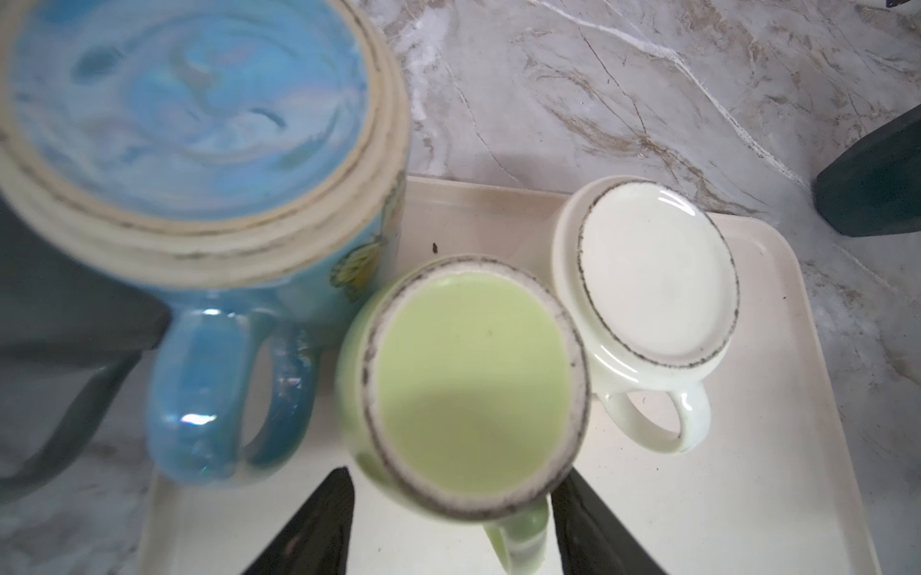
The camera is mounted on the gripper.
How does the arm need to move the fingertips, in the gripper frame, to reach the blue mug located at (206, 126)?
Left 1.9 inches, up 3.5 inches, forward 0.3 inches.
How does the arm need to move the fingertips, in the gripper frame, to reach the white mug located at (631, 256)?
Right 2.5 inches, up 1.9 inches, forward 2.0 inches.
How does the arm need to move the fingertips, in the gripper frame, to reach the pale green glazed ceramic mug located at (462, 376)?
Right 0.1 inches, up 1.6 inches, back 0.1 inches.
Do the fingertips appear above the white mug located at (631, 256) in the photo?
No.
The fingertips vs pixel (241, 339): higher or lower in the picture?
Lower.
